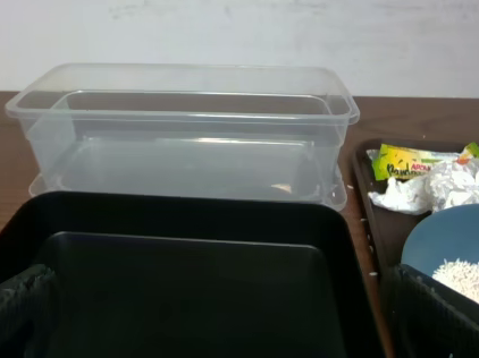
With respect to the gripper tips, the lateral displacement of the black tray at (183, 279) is 3 cm to the left.
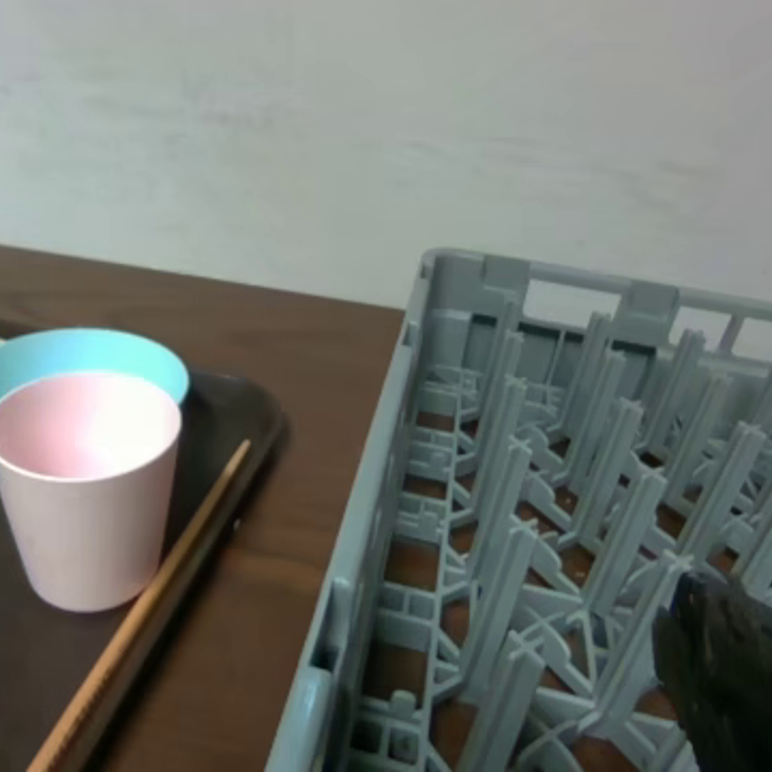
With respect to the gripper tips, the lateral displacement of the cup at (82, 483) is 8 cm to the left.
